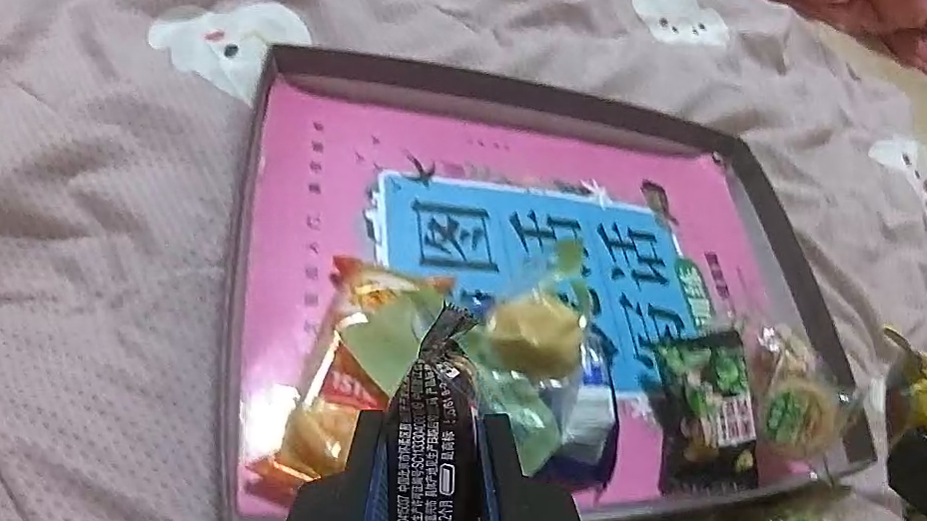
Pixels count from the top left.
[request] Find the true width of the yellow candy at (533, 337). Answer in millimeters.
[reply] 33 mm.
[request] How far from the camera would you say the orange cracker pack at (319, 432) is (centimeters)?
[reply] 18.7 cm.
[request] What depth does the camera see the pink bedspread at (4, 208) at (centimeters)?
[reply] 20.7 cm.
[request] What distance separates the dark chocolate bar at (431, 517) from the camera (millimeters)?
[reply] 105 mm.
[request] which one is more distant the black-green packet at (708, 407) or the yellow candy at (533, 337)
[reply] The black-green packet.
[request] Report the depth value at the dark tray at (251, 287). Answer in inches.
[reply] 9.2 in.
